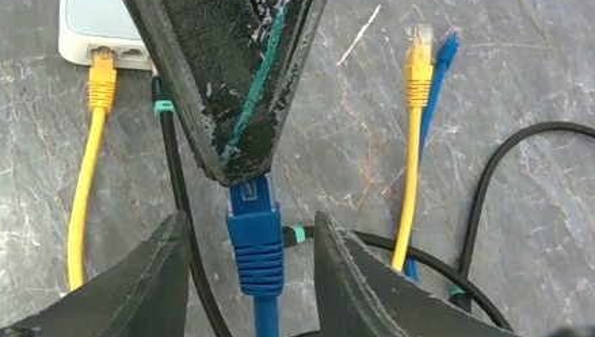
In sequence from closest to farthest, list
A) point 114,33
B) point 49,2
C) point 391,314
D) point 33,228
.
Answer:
point 391,314
point 33,228
point 114,33
point 49,2

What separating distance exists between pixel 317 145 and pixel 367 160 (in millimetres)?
34

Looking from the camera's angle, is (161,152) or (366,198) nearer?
(161,152)

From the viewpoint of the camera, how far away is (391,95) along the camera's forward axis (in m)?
0.391

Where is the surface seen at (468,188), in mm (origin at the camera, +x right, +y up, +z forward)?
(110, -13, 388)

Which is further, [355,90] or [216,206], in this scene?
[355,90]

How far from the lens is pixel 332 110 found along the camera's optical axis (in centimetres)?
36.7

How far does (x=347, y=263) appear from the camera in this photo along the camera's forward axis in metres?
0.107

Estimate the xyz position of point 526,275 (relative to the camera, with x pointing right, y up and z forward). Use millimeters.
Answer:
(144, -67, 380)

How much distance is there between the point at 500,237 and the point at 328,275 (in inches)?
11.78

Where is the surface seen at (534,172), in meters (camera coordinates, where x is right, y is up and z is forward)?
(0.164, -0.003, 0.416)

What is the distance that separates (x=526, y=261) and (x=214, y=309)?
0.702 ft

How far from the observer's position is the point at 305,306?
318mm

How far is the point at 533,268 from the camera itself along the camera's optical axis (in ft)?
1.259

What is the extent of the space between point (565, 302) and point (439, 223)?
0.099 m

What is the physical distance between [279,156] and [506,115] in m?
0.185

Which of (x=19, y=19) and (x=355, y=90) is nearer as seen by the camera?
(x=19, y=19)

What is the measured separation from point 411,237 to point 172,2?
0.266 metres

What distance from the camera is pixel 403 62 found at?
407 millimetres

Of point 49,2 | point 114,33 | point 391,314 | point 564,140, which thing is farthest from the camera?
point 564,140

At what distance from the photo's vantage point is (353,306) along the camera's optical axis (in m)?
0.088

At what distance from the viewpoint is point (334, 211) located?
1.114ft

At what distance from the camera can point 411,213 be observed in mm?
333
